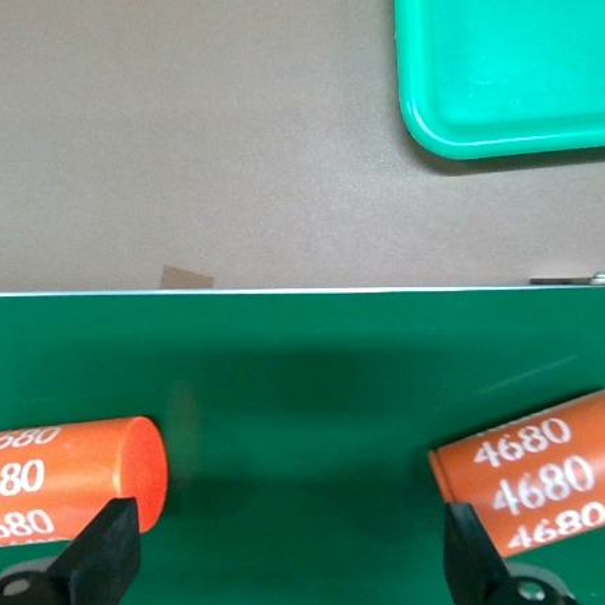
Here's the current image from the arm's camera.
Suppose the orange cylinder seen at (586, 464) stays put and the gripper edges left from the camera's view. Does the gap between them shrink?
No
From the camera's perspective, if the gripper moves sideways to knock the orange cylinder seen at (586, 464) aside, is the gripper side closest to the orange cylinder seen at (586, 464) its right or left?
Right
